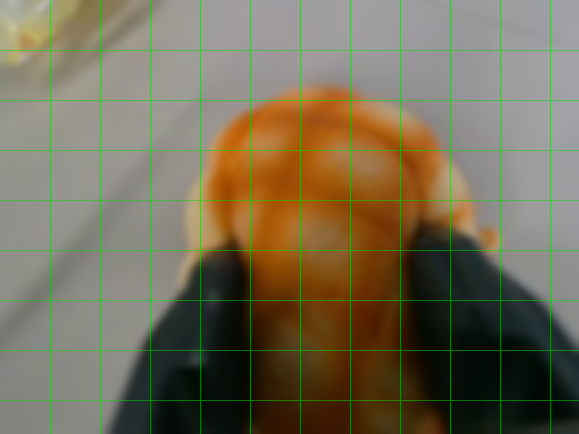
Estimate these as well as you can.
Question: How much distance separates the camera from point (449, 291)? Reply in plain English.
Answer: Somewhere near 6.8 centimetres.

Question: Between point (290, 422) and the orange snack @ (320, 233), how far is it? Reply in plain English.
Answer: I'd say 3.4 centimetres.

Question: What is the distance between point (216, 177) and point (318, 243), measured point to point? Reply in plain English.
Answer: It comes to 2.8 centimetres.

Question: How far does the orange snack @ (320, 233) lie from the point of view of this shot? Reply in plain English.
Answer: That's 7.7 centimetres.

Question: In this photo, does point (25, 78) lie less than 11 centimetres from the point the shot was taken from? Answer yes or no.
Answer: No.

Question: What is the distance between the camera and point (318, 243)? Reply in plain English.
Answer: About 7.7 centimetres.

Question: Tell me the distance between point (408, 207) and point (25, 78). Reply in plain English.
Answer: 14.2 centimetres

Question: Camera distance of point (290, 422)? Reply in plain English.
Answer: About 7.4 centimetres from the camera.

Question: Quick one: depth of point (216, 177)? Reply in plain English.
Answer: 8.9 centimetres from the camera.

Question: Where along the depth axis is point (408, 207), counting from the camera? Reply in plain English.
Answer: Maybe 8.2 centimetres.

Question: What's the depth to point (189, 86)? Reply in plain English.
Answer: Around 14.3 centimetres.

